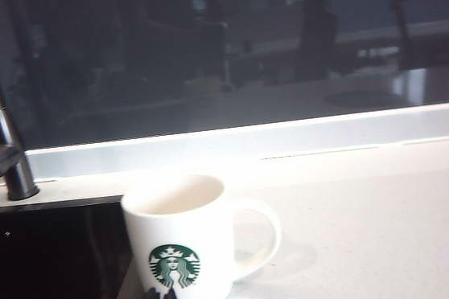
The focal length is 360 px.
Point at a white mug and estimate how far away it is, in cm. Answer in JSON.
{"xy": [178, 215], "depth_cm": 25.9}
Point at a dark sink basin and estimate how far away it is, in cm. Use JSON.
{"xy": [29, 276], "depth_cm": 54.1}
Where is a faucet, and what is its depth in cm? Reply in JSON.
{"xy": [4, 161], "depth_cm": 53.0}
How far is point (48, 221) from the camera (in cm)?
51.5
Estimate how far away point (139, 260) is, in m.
0.287
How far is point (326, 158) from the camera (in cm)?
58.2
